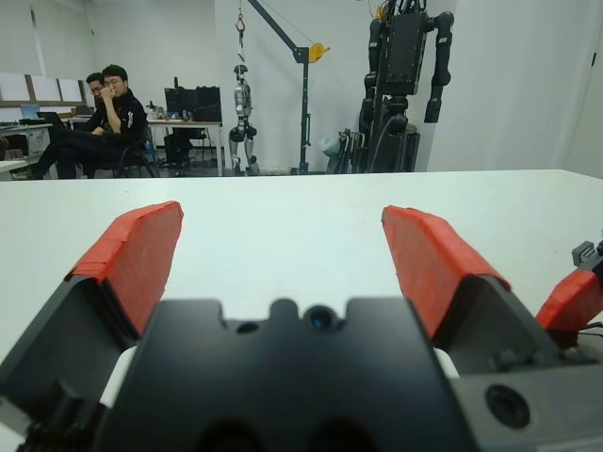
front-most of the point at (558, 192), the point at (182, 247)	the point at (182, 247)
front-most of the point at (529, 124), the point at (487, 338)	the point at (487, 338)
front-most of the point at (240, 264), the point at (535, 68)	the point at (240, 264)
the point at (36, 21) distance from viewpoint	136.4 inches
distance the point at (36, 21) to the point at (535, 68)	239.0 inches
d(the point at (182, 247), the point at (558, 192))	31.1 inches
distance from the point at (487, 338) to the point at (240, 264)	9.4 inches
